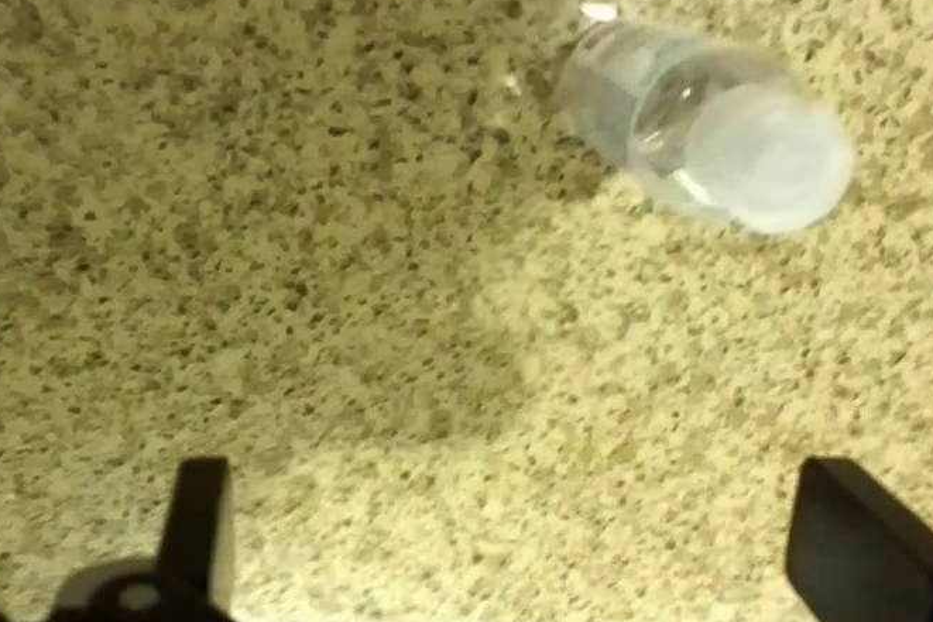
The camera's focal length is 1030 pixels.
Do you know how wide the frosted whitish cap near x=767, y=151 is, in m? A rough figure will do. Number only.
0.03
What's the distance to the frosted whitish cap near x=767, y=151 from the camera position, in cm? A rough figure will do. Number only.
18
